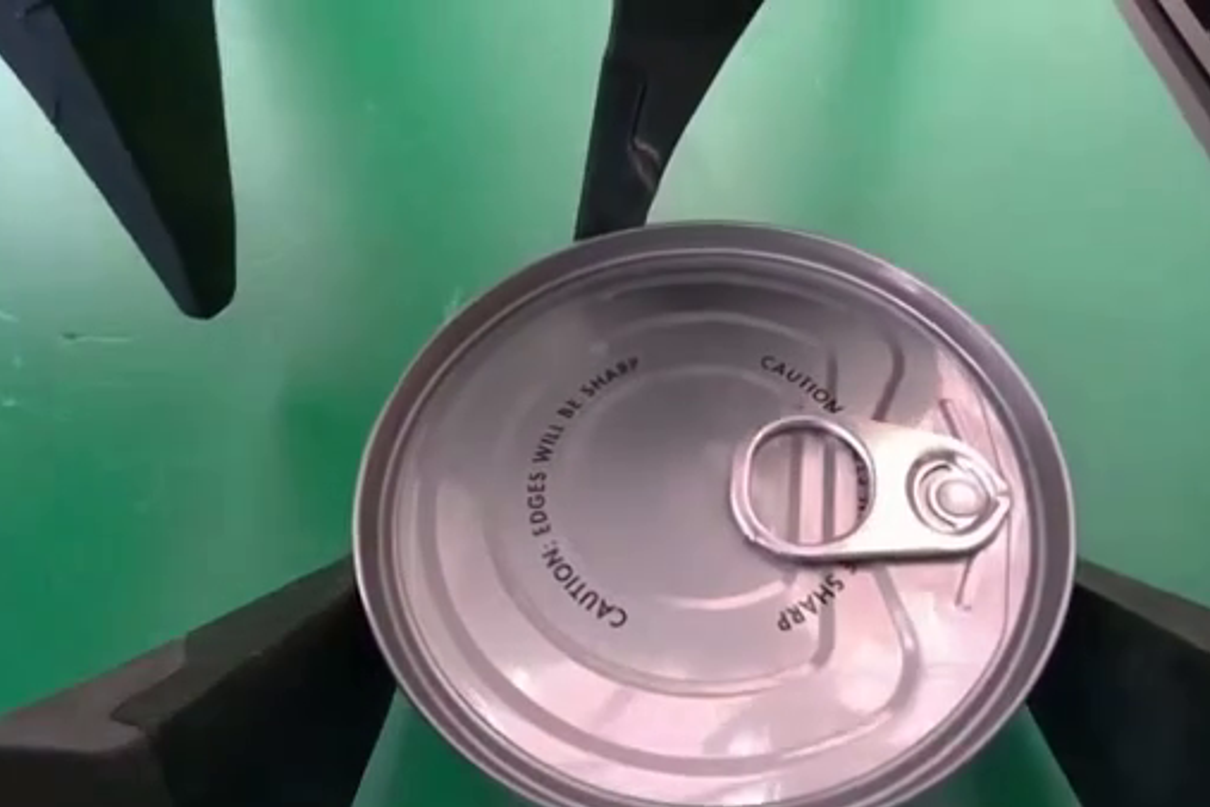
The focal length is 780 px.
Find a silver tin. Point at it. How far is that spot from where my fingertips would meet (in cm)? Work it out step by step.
Where the fingertips would meet: pixel (705, 572), depth ≈ 11.0 cm
Silver tin: pixel (714, 693), depth ≈ 6.7 cm
Ahead = object depth - fingertip depth = 6.7 - 11.0 = -4.3 cm
Right of the fingertips ≈ -0.3 cm
Down from the fingertips ≈ 0.3 cm
Total distance = √(ahead² + right² + down²) = √((-4.3)² + (-0.3)² + 0.3²) = 4.3 cm
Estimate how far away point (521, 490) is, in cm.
7.9
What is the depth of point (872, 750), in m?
0.063
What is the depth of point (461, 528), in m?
0.077
